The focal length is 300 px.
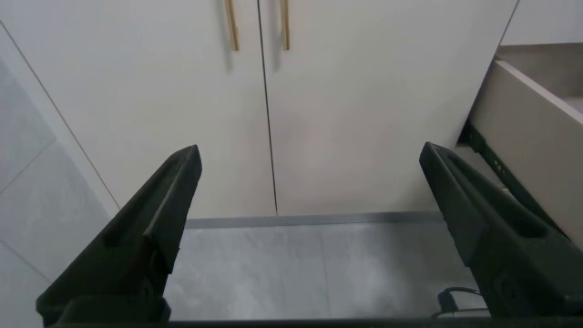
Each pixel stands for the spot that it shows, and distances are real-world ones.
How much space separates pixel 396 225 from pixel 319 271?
11.30 inches

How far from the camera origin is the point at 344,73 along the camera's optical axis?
53.7 cm

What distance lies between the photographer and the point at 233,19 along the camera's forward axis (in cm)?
44.1

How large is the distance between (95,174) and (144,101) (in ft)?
0.85

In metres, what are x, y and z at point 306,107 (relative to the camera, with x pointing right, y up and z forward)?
(0.031, 0.120, 0.586)

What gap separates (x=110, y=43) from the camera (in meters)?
0.48

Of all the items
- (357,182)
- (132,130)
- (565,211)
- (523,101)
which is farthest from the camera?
(357,182)

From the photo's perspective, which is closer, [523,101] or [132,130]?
[523,101]

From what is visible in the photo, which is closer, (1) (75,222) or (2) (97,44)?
(2) (97,44)

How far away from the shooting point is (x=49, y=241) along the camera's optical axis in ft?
1.94

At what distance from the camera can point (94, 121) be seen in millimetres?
585

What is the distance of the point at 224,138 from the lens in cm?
62.7

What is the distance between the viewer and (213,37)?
0.49 meters

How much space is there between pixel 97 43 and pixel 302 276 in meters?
0.70

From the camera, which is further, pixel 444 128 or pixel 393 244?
pixel 393 244

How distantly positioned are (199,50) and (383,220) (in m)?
0.71

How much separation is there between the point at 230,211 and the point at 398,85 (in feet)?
1.70

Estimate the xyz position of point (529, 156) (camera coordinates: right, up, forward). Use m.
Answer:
(0.394, 0.020, 0.476)

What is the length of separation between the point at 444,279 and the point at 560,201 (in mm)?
435

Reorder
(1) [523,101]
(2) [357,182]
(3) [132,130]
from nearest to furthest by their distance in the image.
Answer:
(1) [523,101] → (3) [132,130] → (2) [357,182]

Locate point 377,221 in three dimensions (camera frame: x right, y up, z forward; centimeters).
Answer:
(26.9, -16.7, 91.1)

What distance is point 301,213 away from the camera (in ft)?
2.67

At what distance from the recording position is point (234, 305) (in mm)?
752
